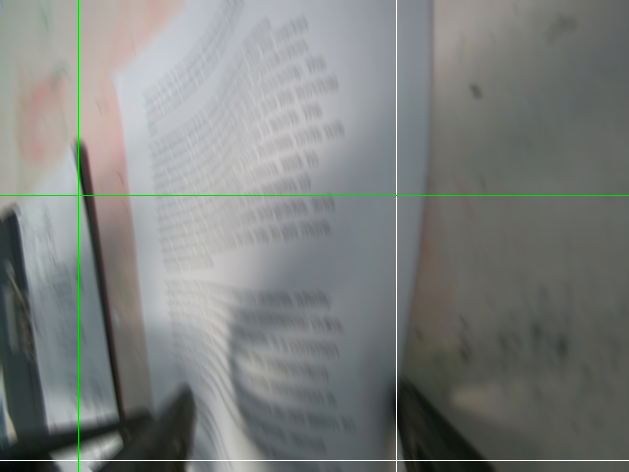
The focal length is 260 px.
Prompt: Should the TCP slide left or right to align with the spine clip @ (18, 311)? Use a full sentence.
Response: Aligning the TCP with the spine clip @ (18, 311) requires a shift to the left.

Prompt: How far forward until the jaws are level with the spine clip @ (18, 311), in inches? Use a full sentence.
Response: The remaining forward travel before the fingers are even with the spine clip @ (18, 311) is 8.4 inches.

